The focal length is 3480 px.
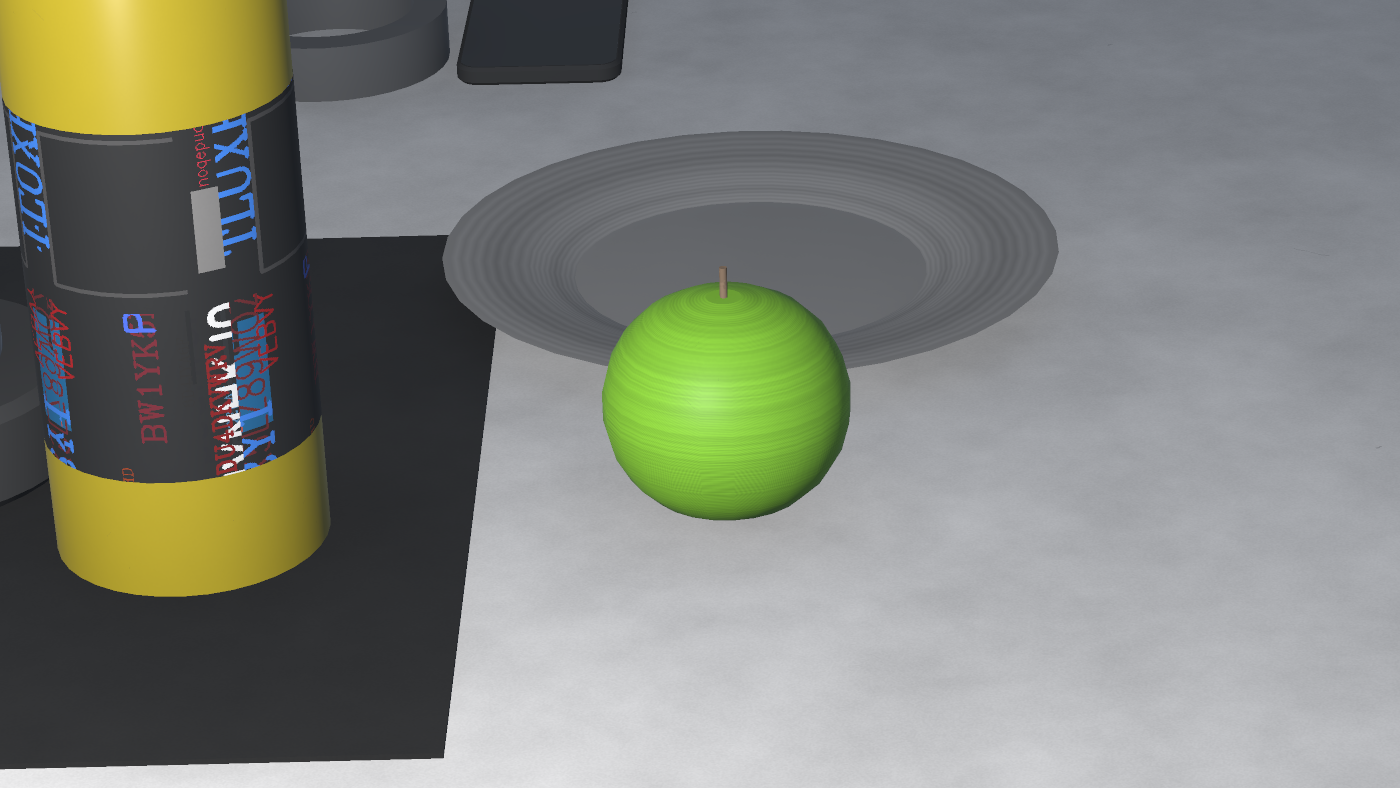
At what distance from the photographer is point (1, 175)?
55.66 inches

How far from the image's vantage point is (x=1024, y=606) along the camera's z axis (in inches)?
42.21

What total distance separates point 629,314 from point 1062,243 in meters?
0.177

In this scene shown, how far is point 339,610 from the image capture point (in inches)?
42.45

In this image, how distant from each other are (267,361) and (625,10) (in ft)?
1.697

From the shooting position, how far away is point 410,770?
99.7cm

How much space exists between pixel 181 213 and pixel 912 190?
38.8cm

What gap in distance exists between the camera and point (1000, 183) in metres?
1.335

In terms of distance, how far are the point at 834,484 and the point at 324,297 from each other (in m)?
0.242

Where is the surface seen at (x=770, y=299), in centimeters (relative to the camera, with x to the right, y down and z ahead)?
(2.2, -3.0, 110.9)

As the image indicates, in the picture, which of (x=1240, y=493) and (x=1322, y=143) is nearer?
(x=1240, y=493)

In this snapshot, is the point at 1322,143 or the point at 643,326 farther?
the point at 1322,143

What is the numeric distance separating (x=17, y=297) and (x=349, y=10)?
1.003 ft

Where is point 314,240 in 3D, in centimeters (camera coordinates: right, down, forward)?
(-14.8, -5.9, 134.0)

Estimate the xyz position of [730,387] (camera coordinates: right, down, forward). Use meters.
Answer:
(0.009, -0.002, 1.083)

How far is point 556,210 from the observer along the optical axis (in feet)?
4.371

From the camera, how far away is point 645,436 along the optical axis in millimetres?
1095

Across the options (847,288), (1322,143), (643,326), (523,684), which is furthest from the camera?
(1322,143)

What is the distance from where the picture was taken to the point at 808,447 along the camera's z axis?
1.096 m

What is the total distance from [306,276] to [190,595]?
4.19 inches

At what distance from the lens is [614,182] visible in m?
1.355

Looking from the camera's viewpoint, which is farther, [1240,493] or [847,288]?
[847,288]

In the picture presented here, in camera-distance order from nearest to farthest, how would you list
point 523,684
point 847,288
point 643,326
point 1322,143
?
point 523,684 → point 643,326 → point 847,288 → point 1322,143
